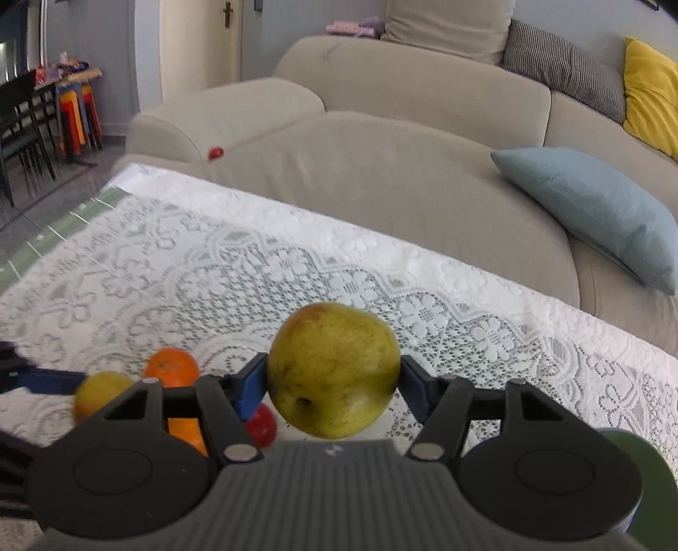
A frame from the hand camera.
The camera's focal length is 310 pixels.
The distance between the camera and pixel (447, 277) comes out to 35.4cm.
From the lens, pixel (117, 365) is about 23.4cm away.
The depth of pixel (345, 236) is 39.8cm.
The green pear @ (335, 369) sits 11.1cm from the camera.
The camera's distance to pixel (445, 415) is greater than its distance to pixel (367, 489) by 2.9cm.
Of pixel (512, 237) and pixel (375, 349), the camera is farther from pixel (512, 237).
Pixel (117, 365) lies at a distance from the green pear @ (335, 369) of about 23.7cm.
